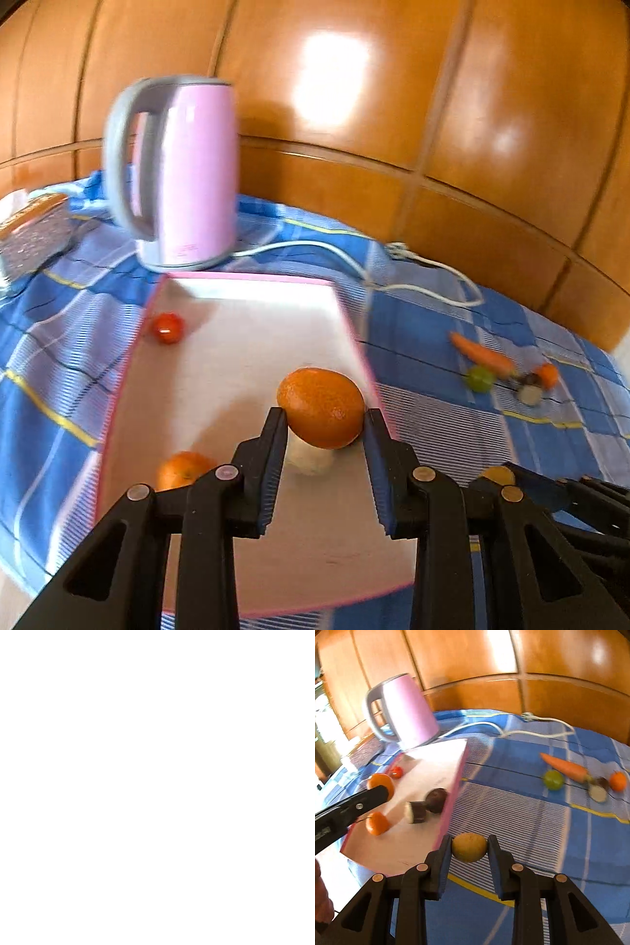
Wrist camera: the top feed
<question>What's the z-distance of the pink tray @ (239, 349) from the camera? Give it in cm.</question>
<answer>26.5 cm.</answer>
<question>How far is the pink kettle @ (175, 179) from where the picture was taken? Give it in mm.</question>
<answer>280 mm.</answer>
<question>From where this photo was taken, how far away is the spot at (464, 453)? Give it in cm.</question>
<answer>22.3 cm.</answer>
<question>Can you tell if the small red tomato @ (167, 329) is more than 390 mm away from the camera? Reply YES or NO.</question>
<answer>NO.</answer>
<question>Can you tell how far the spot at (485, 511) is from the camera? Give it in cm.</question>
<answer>5.9 cm.</answer>
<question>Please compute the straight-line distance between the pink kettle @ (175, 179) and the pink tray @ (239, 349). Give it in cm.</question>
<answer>20.1 cm.</answer>
